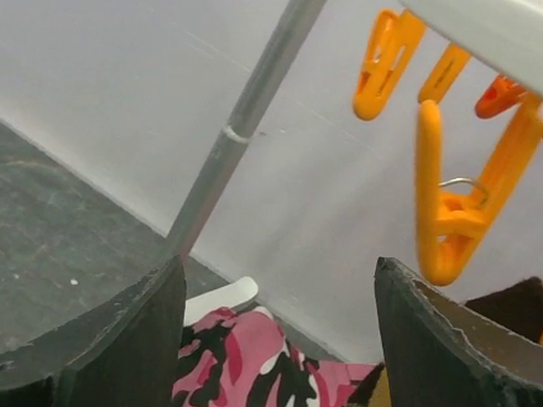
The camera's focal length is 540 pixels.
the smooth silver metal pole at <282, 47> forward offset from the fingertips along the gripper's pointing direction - 0.23 m
